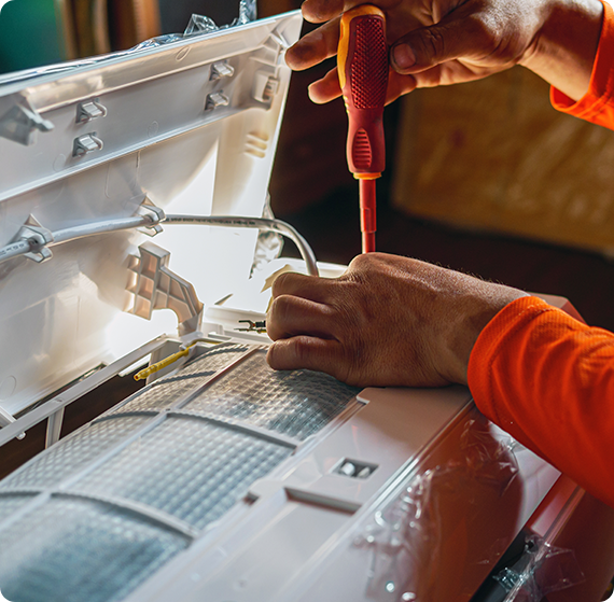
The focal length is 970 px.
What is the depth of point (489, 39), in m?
0.628
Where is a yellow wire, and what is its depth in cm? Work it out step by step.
Position in the image: (162, 364)
Opposite edges: (135, 379), (195, 344)
Span in pixels = sqrt((195 - 135)**2 + (379 - 344)**2) = 69 px
Real span ~ 4.1 cm
Distance = focal length * real span / span in pixels = 970 * 4.1 / 69 = 57.6 cm
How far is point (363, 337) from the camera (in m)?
0.530
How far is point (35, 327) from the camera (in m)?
0.556
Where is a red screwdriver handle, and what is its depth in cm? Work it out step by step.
Position in the image: (363, 86)
Opposite edges: (363, 4), (367, 179)
Span in pixels = sqrt((367 - 363)**2 + (179 - 4)**2) = 175 px
Real span ~ 10.4 cm
Distance = focal length * real span / span in pixels = 970 * 10.4 / 175 = 57.6 cm
